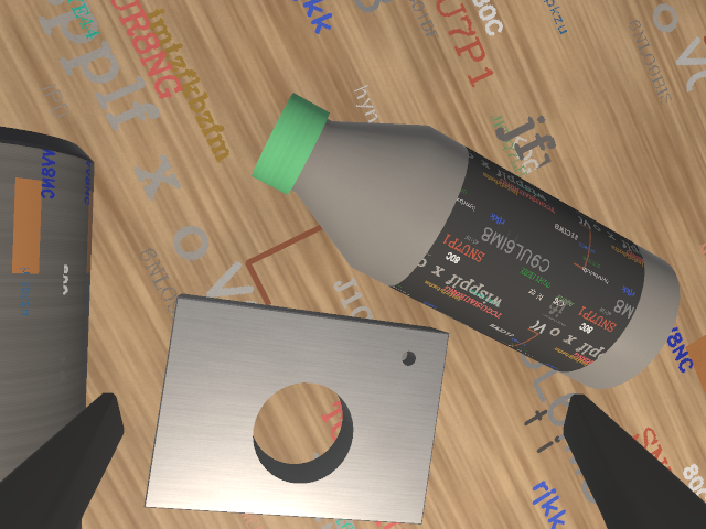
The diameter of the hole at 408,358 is 0.005 metres.
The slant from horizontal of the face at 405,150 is 36°.
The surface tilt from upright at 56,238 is 35°.
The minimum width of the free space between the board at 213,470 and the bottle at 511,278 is 0.005 metres.
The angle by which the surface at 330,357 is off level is 0°.
